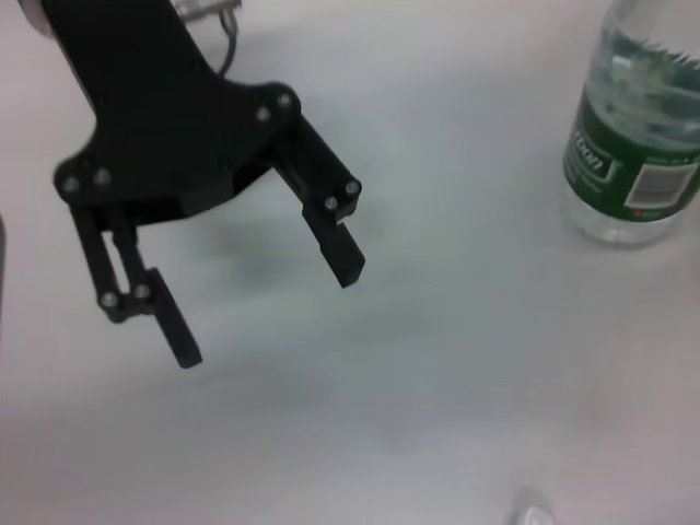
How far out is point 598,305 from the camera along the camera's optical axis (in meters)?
0.302

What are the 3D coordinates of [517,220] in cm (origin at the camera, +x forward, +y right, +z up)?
(32.6, 7.9, 2.2)

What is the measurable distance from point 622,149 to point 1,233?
30.7cm

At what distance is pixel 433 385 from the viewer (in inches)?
11.56

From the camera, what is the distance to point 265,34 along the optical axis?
1.307ft

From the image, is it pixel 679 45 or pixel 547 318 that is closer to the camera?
pixel 679 45

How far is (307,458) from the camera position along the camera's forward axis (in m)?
0.286

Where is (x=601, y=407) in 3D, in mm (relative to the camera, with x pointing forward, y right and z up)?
(283, 103, -61)

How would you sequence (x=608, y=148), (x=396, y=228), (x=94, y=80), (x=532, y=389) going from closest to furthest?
(x=94, y=80)
(x=608, y=148)
(x=532, y=389)
(x=396, y=228)

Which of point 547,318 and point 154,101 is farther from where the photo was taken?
point 547,318

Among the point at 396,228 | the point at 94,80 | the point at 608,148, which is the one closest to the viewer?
the point at 94,80

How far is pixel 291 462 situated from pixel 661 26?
216mm

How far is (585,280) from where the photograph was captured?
30.8 centimetres

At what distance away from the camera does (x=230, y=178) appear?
0.204 metres

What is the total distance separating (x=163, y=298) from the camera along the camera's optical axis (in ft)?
0.688

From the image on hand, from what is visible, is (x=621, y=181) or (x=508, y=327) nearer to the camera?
(x=621, y=181)

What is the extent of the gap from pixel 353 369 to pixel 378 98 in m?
0.155

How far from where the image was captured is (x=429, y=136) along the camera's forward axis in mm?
353

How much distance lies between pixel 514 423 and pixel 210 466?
5.19 inches

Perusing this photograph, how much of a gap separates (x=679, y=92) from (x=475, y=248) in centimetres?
12.2

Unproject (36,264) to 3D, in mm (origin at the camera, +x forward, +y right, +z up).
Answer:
(344, -165, 0)

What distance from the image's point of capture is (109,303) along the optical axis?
203 millimetres

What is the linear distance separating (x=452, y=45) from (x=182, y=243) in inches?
7.39
